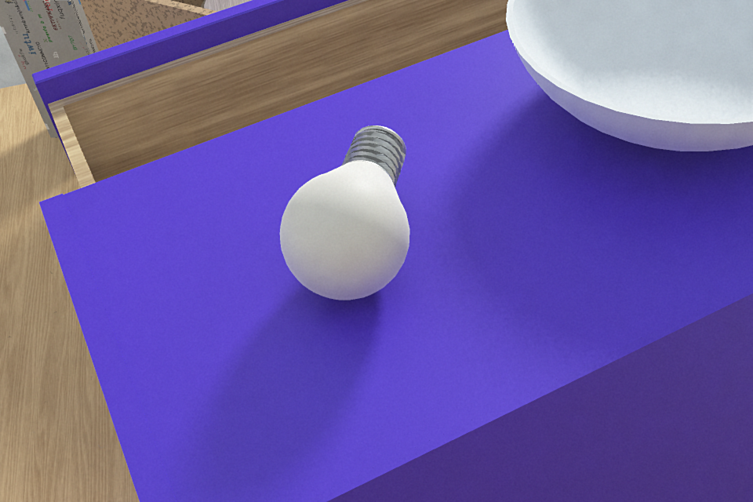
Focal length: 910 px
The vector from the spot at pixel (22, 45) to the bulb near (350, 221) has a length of 728 millimetres.
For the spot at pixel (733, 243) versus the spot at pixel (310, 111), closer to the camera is the spot at pixel (733, 243).
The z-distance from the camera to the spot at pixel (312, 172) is 450 millimetres.
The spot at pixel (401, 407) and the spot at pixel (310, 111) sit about 196 millimetres from each other.
